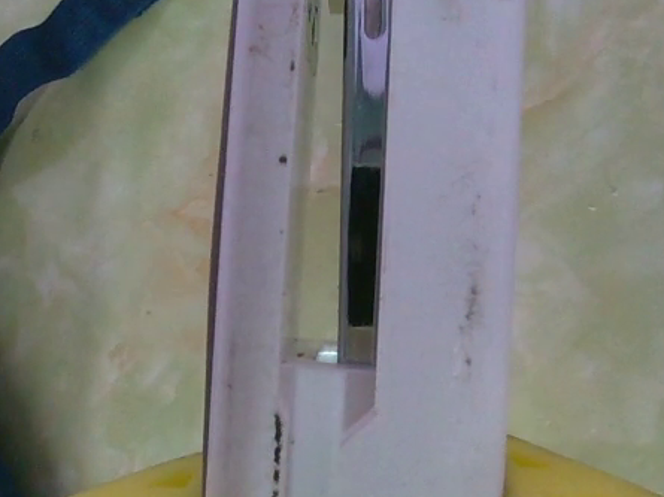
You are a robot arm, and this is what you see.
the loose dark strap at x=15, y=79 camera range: 7.8in.
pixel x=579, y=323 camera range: 5.6in.
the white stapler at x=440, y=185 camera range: 2.6in.
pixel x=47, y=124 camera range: 8.1in.
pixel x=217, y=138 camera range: 7.2in.
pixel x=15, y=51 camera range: 7.7in.
